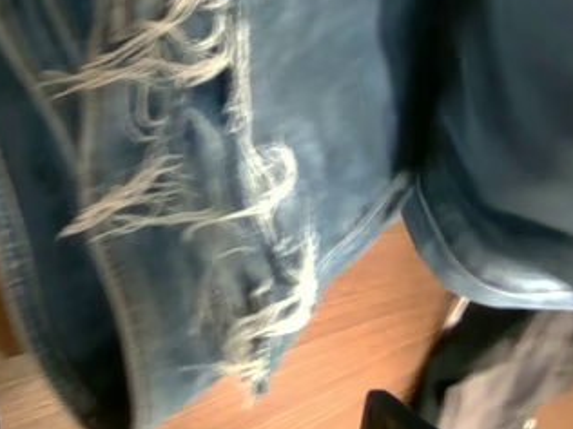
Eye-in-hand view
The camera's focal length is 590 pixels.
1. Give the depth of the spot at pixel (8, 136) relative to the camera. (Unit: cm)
14.0cm
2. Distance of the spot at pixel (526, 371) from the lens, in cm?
62.2cm
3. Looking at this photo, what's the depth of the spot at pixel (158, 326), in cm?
16.1cm
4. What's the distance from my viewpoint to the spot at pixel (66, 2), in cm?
13.5cm
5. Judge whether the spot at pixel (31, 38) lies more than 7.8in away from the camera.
nope
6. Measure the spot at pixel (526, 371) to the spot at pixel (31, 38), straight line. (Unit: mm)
601mm
